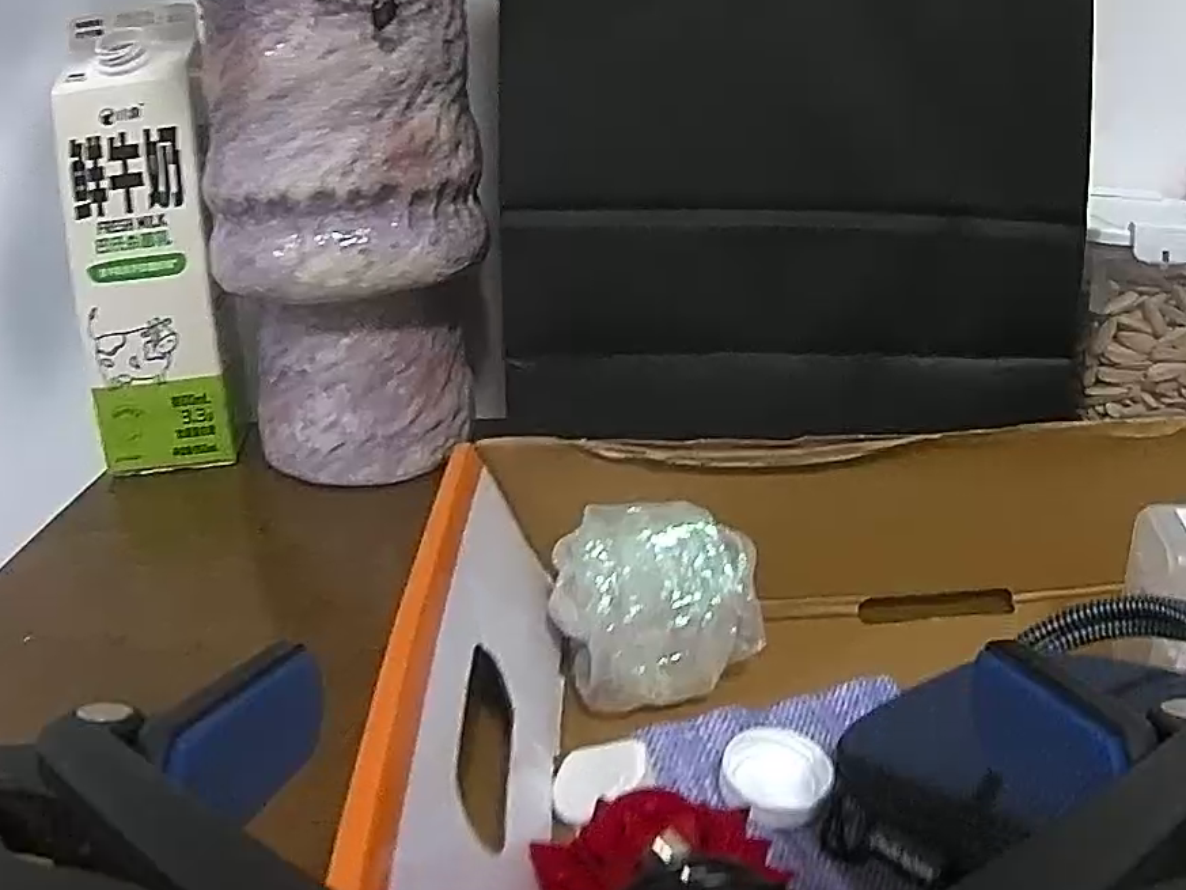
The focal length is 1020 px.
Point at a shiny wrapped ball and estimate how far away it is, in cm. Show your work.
Location: (655, 603)
Edges: (643, 504), (668, 707)
Size in pixels = sqrt((668 - 643)^2 + (707 - 504)^2) = 205 px
True size: about 6.2 cm
Distance = focal length * true size / size in pixels = 1020 * 6.2 / 205 = 30.8 cm
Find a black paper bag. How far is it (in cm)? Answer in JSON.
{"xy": [791, 89], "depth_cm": 41.0}
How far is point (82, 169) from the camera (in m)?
0.43
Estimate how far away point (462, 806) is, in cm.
20.7
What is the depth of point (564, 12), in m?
0.40
